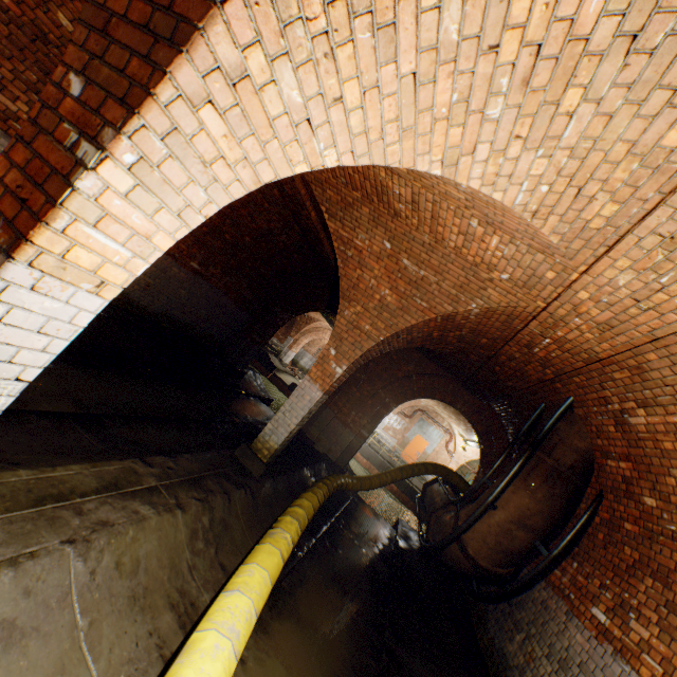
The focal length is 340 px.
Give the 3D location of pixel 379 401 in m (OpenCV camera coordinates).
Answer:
(1.26, 1.94, 10.44)

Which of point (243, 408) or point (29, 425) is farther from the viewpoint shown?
point (243, 408)

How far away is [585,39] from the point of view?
149cm

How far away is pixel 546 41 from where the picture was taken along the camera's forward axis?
1.52m

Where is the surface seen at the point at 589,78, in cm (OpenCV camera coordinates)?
(122, -126, 164)

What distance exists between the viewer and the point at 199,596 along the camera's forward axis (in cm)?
336

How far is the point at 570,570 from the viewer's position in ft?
16.4

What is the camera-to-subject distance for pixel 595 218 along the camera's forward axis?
2.47 metres

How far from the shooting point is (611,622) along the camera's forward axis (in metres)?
3.84

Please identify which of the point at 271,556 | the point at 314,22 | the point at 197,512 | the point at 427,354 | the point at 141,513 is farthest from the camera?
the point at 427,354

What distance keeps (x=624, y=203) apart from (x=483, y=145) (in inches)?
41.8

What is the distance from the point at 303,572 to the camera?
17.3 feet

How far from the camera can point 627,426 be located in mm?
4191

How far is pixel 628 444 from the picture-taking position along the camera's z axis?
14.0ft

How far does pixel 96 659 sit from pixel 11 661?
0.54 metres

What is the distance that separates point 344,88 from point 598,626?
5963 millimetres

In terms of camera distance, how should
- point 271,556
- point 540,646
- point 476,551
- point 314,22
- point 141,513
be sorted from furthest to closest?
point 476,551 → point 540,646 → point 271,556 → point 141,513 → point 314,22

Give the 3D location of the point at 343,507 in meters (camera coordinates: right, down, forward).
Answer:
(0.12, 4.41, 8.84)

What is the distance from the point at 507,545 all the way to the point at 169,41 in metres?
6.77

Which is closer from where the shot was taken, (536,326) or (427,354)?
(536,326)

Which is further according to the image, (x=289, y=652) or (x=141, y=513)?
(x=289, y=652)

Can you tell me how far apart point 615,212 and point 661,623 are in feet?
13.1

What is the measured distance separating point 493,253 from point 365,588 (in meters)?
6.23
